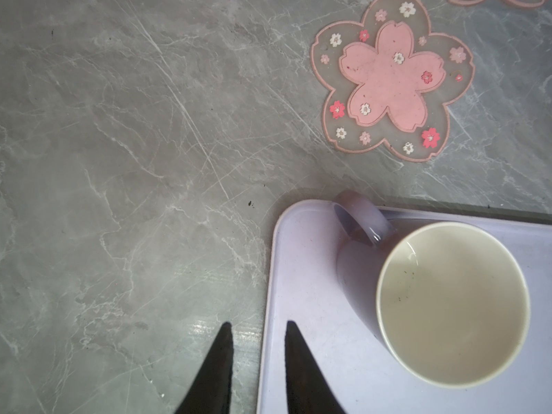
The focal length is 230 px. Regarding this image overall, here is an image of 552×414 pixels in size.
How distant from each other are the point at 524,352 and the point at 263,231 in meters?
0.262

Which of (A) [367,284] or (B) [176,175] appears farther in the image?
(B) [176,175]

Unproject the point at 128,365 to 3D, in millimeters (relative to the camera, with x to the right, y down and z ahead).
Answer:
(-141, 141, 213)

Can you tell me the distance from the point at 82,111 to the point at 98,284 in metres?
0.159

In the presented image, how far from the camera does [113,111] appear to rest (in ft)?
0.704

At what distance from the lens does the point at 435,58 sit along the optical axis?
23.4cm

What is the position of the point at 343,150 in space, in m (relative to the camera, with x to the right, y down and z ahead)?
(0.063, -0.050, 0.226)

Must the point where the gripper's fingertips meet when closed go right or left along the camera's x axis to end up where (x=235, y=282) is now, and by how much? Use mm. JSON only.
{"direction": "left", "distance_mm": 32}

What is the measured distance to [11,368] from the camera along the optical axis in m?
0.206

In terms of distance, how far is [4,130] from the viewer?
0.207 metres

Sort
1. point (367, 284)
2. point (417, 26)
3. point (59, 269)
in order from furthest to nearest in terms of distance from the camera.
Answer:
1. point (417, 26)
2. point (59, 269)
3. point (367, 284)

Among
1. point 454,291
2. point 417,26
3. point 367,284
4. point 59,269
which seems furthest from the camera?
point 417,26

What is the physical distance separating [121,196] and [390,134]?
26.5 cm

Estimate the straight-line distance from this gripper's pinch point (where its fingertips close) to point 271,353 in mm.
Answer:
146

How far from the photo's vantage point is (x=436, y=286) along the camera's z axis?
200 millimetres

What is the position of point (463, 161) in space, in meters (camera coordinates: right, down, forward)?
(0.178, -0.040, 0.236)

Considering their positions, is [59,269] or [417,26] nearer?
[59,269]

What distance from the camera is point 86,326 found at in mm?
211

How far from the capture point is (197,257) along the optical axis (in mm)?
218

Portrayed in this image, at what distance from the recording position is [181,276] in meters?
0.217

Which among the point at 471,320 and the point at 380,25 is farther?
the point at 380,25

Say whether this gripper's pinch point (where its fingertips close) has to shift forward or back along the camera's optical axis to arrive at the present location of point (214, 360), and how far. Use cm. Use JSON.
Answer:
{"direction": "back", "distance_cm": 2.2}

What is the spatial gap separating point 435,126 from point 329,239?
0.471 feet

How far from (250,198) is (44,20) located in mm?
266

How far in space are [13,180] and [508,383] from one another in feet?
1.646

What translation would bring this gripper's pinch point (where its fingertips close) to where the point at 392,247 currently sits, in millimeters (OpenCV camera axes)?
(75, -28, 45)

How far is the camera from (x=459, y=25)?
0.780 ft
